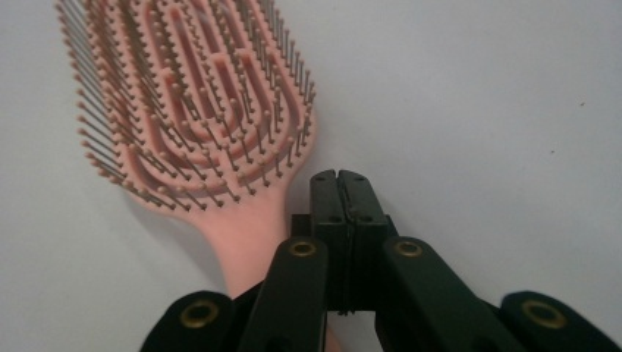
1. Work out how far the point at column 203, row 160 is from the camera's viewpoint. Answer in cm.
~8.6 cm.
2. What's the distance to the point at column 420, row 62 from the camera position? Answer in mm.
~137 mm.
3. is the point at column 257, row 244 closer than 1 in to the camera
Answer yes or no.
No.
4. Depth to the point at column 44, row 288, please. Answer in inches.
~4.0 in.
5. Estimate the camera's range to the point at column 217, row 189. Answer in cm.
~8.5 cm.
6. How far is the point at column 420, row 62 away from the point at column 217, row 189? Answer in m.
~0.104 m.
